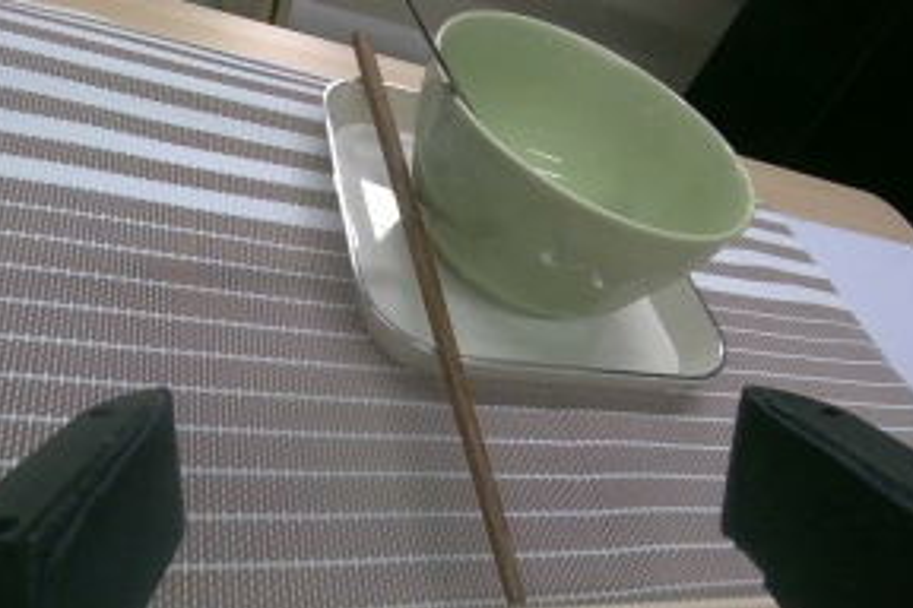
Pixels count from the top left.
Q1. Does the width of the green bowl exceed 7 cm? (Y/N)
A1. Y

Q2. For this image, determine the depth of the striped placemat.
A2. 20.2 cm

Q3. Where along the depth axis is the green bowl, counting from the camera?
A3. 19.1 cm

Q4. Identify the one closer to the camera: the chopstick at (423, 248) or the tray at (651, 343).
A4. the chopstick

